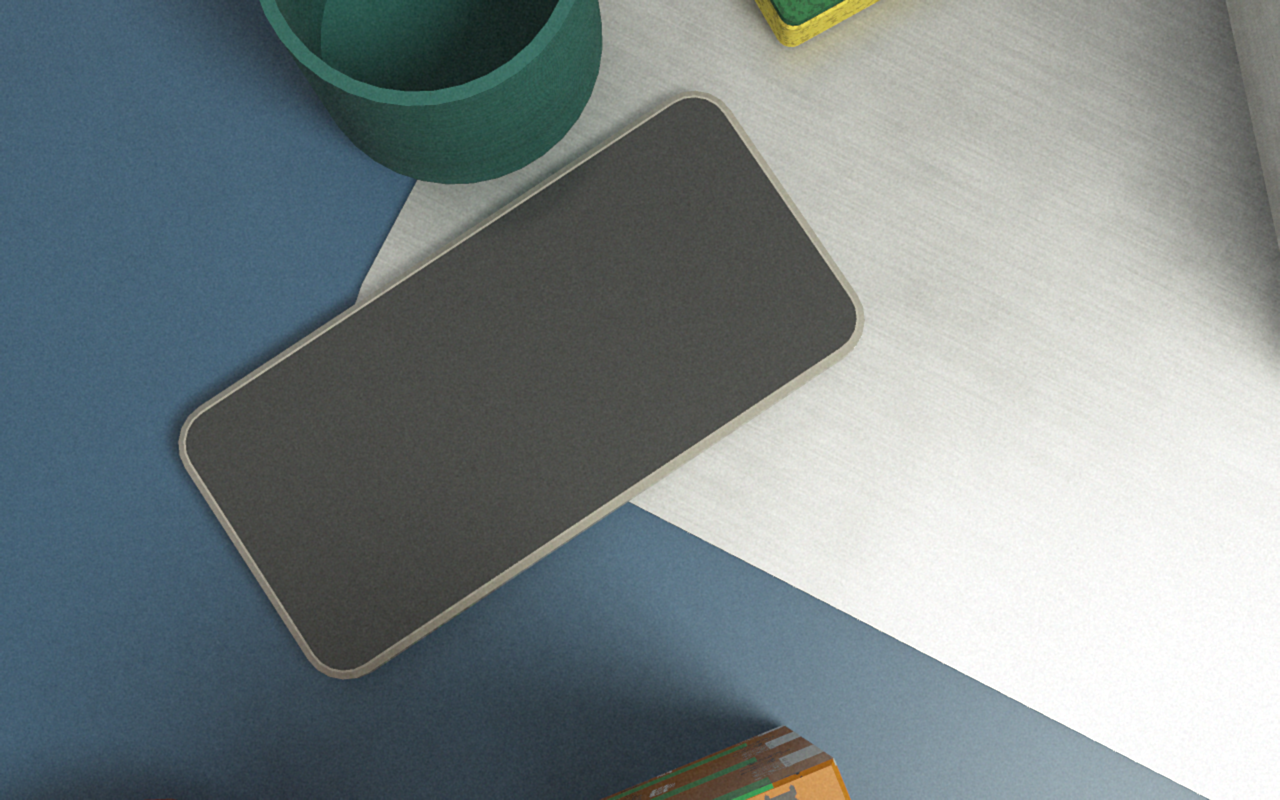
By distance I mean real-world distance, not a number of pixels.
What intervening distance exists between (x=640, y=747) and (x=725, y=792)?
0.176 metres

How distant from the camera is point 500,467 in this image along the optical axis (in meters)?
0.539

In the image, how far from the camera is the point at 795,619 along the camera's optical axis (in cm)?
54.4

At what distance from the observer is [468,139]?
0.512 metres

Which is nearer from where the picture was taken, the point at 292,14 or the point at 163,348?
the point at 292,14

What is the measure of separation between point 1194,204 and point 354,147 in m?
0.202

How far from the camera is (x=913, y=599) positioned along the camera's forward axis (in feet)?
1.776

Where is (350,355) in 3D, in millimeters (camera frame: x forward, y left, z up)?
(543, 68, 10)

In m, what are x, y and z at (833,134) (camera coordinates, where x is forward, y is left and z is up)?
(0.554, -0.046, 0.064)

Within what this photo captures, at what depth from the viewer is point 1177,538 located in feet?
1.776

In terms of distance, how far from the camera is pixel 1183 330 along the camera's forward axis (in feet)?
1.795

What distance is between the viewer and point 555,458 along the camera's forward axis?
1.768 ft

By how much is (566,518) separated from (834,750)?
8.3cm

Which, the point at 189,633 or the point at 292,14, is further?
the point at 189,633

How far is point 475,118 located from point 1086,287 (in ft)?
0.507

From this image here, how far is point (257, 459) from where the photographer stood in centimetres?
54.1
